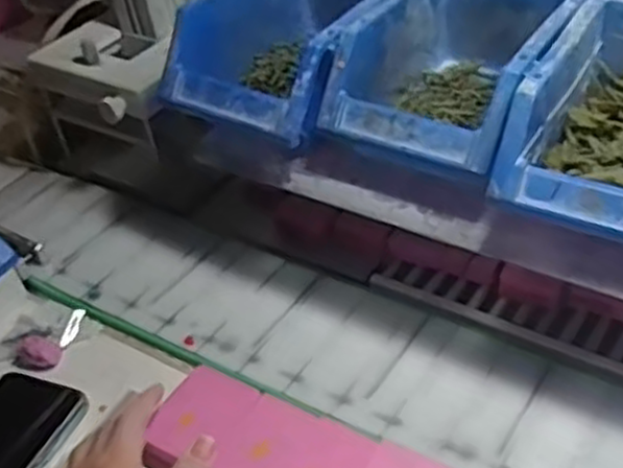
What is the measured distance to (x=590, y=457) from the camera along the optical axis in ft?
1.46

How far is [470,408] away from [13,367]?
12.95 inches

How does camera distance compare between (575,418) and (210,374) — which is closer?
(575,418)

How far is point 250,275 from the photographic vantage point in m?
0.61

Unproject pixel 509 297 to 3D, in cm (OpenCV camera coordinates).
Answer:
(15.0, 4.8, 56.7)

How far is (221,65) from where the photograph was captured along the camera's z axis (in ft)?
1.94

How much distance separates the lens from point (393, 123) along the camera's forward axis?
493 millimetres

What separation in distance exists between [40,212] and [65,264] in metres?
0.09

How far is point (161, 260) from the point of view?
634mm

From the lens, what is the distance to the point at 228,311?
0.58 metres

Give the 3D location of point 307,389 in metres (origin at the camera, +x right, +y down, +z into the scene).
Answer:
(-0.002, 0.104, 0.508)

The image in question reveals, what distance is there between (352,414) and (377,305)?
0.344 ft

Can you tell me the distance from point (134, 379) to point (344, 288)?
0.17 metres

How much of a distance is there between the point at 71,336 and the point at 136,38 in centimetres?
26.5

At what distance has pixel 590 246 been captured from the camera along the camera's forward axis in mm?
458

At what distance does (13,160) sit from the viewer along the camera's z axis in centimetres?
79.3

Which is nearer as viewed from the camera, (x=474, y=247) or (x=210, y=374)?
(x=474, y=247)

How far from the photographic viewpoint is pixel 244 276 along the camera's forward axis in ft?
2.00

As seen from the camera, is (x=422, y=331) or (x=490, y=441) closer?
(x=490, y=441)

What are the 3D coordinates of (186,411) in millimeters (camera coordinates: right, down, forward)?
(-79, 114, 495)
